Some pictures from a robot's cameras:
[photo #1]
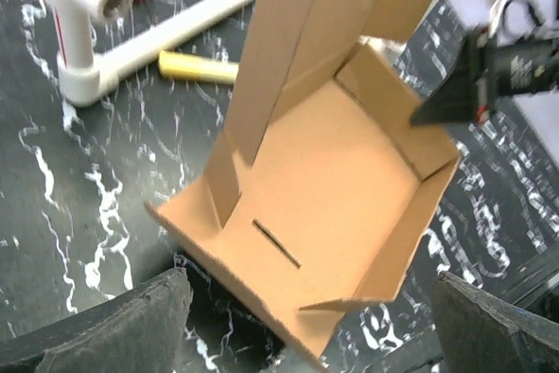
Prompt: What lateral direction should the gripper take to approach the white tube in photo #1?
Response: left

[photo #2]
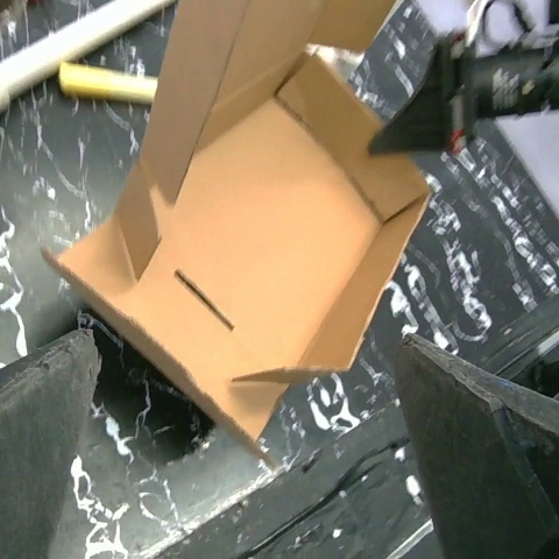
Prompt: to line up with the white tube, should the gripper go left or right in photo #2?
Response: left

